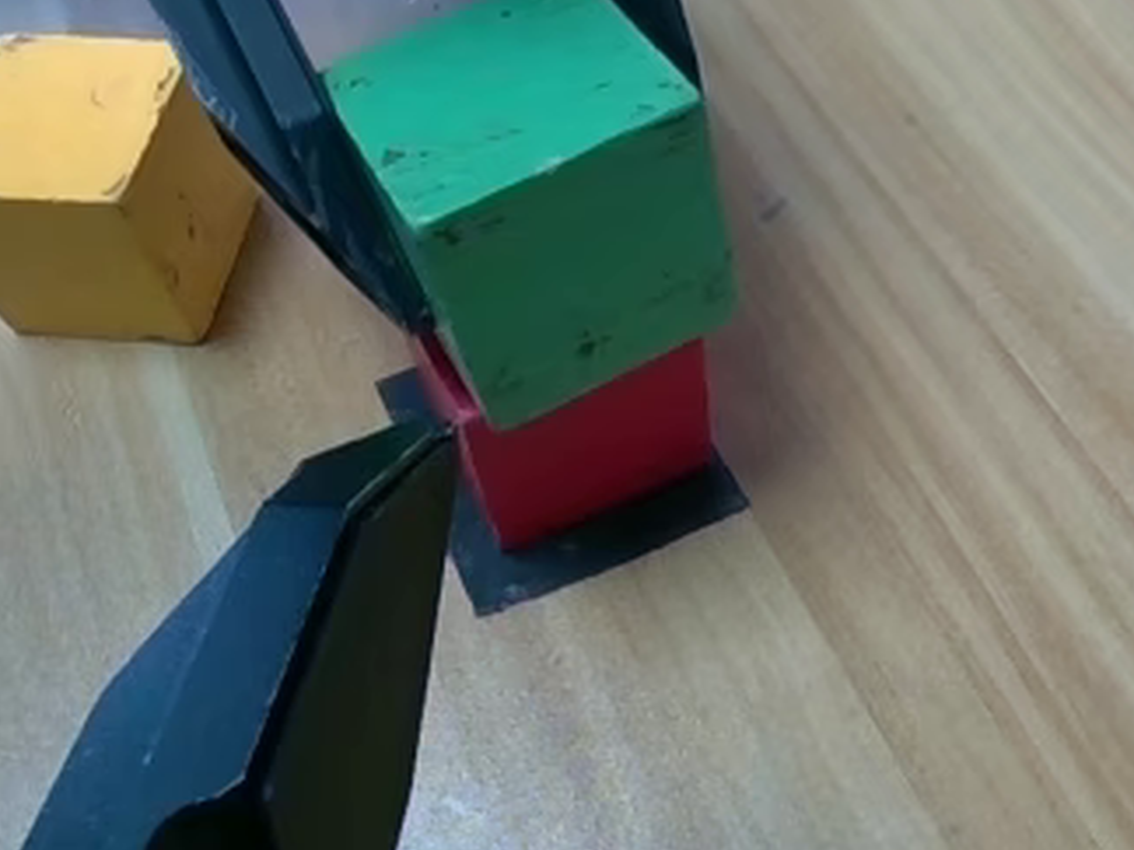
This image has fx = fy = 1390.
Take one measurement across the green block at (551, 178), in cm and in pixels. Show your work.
True span ≈ 5.6 cm
Edges: (472, 3), (636, 367)
Apparent span = √((636 - 472)² + (367 - 3)²) = 399 px
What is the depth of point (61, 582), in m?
0.232
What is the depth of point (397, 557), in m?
0.107
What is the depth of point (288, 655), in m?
0.088
